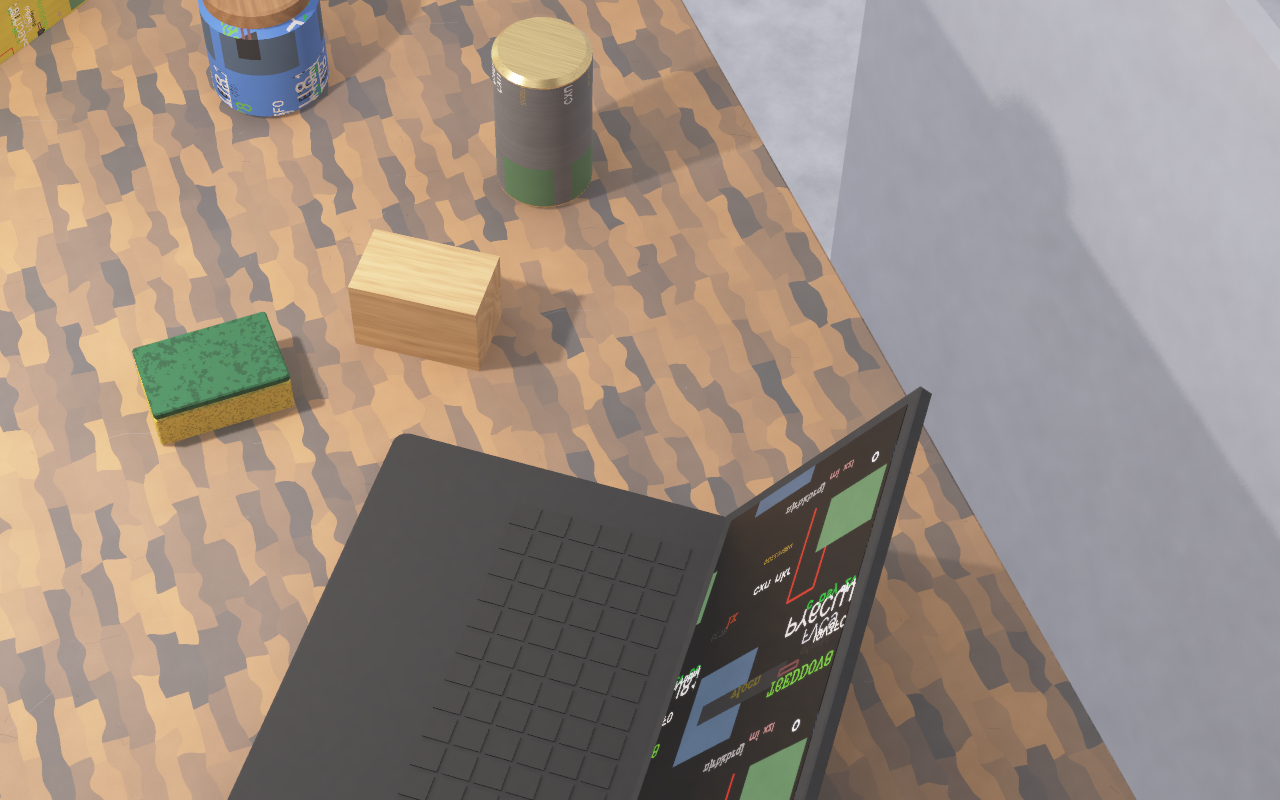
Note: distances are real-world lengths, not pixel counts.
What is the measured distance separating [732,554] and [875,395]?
0.18 metres

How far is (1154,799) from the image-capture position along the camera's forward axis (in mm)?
1973

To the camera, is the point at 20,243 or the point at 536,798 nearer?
the point at 536,798

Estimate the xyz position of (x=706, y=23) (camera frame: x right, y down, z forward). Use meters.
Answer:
(0.083, -0.468, 2.720)

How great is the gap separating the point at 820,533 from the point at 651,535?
6.43 inches

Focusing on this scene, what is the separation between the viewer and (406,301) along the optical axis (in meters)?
1.38

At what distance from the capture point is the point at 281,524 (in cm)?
134.2

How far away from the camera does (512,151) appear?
1.46 m

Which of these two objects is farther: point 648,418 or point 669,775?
point 648,418

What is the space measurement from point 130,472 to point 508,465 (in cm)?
23.6

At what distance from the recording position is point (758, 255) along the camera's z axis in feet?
4.86

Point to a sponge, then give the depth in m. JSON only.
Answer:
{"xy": [213, 377], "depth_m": 1.367}

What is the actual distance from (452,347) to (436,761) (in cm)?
29.2

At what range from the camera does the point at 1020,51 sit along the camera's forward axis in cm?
180.5

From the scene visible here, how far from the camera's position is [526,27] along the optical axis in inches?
56.45

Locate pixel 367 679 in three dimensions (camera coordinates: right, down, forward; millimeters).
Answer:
(-158, 162, 1265)

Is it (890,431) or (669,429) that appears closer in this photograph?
(890,431)

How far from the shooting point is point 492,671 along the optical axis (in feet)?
4.16
